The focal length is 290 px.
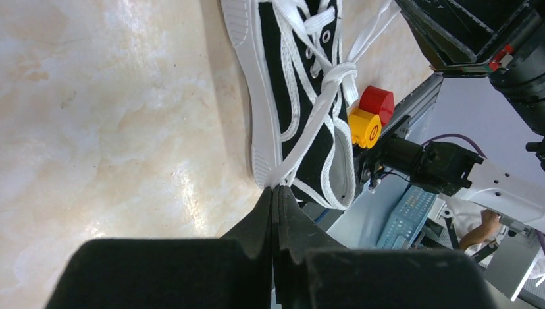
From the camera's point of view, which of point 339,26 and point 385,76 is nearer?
point 339,26

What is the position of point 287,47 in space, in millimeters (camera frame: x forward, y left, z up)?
(169, -9, 64)

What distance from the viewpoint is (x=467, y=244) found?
1.279 meters

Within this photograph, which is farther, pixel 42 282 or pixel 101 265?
pixel 42 282

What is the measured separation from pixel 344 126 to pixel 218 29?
120mm

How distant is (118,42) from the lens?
14.7 centimetres

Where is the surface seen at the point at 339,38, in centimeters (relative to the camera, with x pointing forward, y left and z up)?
(21.5, -5.1, 8.8)

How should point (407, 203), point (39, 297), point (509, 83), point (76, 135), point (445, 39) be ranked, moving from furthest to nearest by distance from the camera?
point (407, 203) > point (509, 83) > point (445, 39) > point (39, 297) > point (76, 135)

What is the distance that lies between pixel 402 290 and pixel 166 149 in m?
0.187

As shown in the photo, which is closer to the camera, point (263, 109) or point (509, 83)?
point (263, 109)

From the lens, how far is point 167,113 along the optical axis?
18.4 cm

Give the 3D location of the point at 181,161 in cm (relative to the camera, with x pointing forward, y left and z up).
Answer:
(21.0, 6.6, -0.5)

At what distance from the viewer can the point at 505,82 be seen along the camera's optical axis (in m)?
0.240

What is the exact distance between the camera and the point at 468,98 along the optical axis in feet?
2.272

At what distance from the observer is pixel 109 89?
0.153 meters

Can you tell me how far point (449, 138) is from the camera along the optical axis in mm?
767

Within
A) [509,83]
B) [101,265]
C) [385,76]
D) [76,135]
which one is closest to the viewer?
[101,265]

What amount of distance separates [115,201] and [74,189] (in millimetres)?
27

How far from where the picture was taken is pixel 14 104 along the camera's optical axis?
0.415 ft

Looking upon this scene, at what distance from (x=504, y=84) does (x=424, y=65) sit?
1.155 feet

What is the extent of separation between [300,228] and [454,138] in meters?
0.823

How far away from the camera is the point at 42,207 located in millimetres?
152

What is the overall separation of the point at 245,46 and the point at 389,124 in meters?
0.430
